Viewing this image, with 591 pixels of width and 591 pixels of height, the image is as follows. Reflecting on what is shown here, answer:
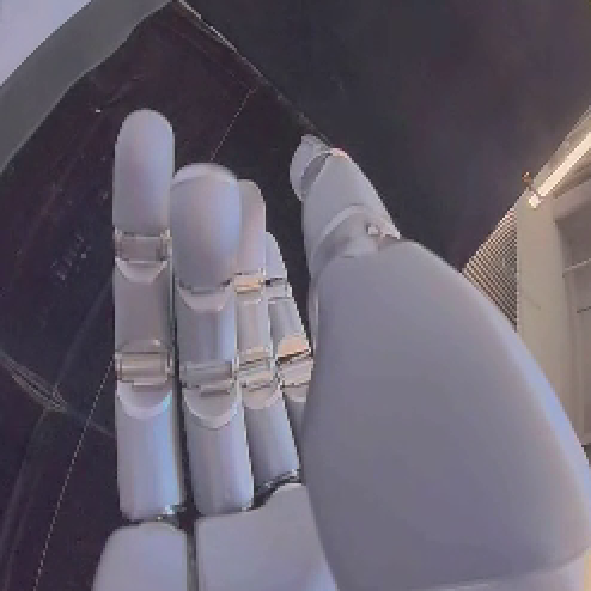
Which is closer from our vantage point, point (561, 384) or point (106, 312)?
point (106, 312)

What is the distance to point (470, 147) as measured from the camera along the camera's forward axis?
91.5 centimetres

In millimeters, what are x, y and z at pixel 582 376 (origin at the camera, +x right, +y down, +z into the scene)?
(2278, 562, 1890)

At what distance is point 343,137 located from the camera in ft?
3.121

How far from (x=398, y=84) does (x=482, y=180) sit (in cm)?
40.8

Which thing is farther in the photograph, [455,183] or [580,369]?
[580,369]

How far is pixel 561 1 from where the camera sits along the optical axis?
0.623 m

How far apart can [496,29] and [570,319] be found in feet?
7.490

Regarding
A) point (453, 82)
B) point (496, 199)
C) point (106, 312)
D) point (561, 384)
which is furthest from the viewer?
point (561, 384)

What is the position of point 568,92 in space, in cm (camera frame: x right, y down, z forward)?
(90.8, -57.4, 75.4)

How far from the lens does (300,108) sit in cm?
92.3

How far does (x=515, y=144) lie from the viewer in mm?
883

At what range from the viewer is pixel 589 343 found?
6.308 feet

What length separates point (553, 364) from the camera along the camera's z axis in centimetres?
166.9

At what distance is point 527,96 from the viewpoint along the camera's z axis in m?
0.798

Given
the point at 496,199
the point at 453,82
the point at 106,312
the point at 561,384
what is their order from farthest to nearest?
1. the point at 561,384
2. the point at 496,199
3. the point at 453,82
4. the point at 106,312

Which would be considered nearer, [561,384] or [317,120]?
[317,120]

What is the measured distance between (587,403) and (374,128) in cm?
243.6

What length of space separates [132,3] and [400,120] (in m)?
0.846

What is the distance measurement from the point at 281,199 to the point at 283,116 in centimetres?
21.7

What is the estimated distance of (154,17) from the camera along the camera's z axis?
0.713 meters

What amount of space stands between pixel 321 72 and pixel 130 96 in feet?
1.736

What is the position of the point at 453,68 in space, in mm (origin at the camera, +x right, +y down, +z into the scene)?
(458, -562, 806)
